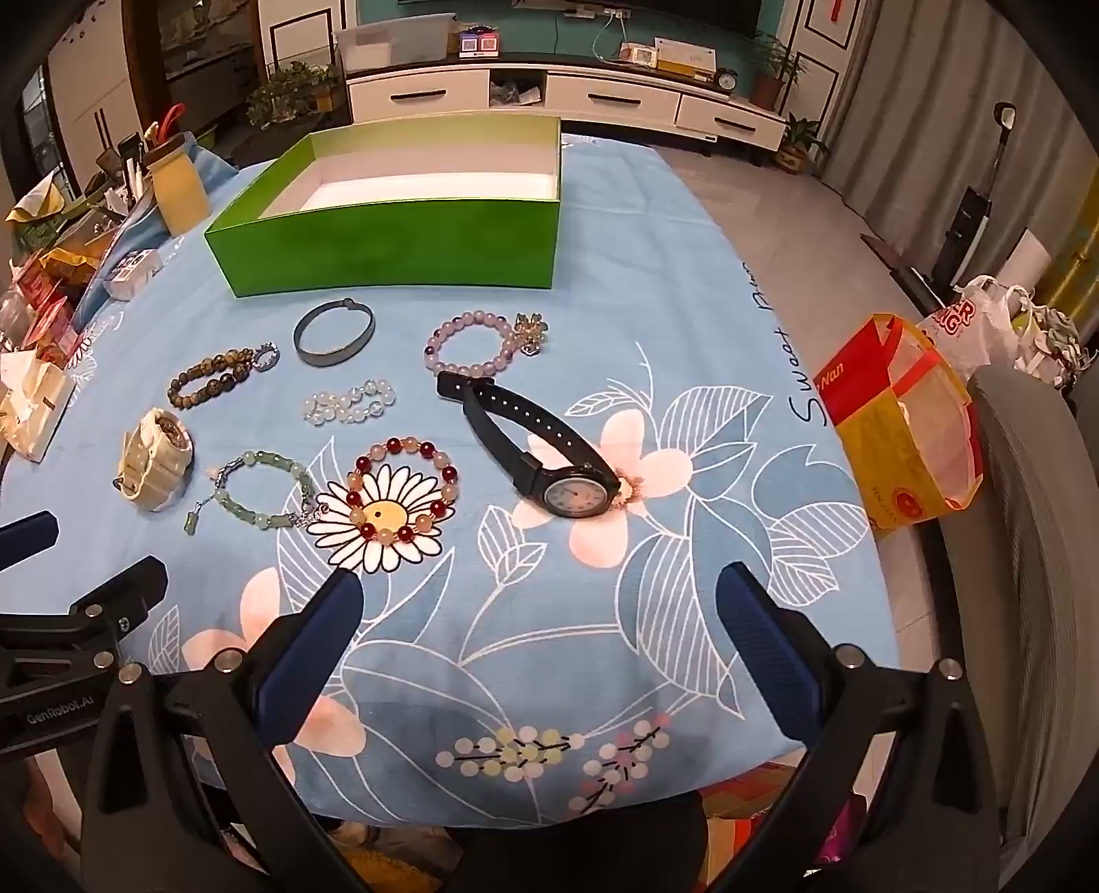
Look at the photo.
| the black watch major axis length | 0.114 m |
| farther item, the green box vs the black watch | the green box |
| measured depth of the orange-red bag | 0.378 m |
